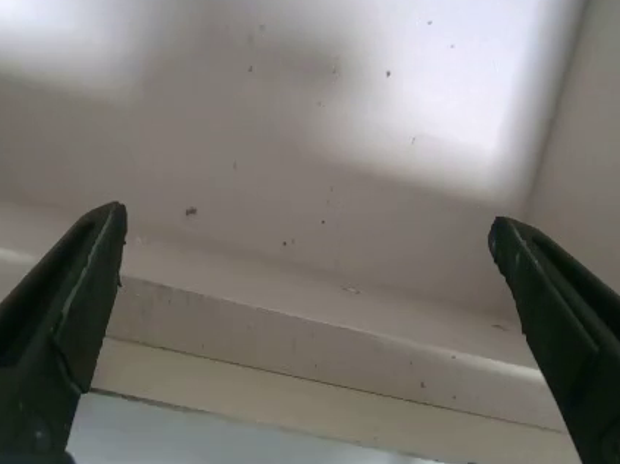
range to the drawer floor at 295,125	27.6 cm.
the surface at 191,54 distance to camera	26.2 cm.
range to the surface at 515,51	29.3 cm.
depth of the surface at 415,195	29.1 cm.
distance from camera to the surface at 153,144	26.3 cm.
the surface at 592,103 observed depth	25.4 cm.
